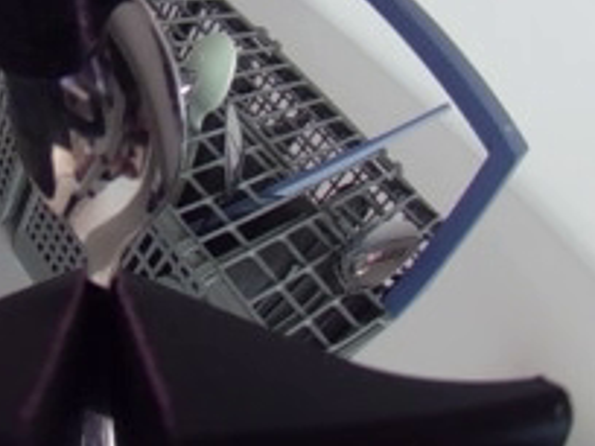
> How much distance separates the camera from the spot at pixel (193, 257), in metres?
0.241 m
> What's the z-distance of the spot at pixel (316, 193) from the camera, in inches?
11.8 in
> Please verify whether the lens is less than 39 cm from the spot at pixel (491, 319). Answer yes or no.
No
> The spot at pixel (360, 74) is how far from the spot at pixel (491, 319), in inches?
11.6 in
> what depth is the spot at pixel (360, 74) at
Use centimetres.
68.4 cm
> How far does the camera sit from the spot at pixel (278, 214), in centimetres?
27.9 cm
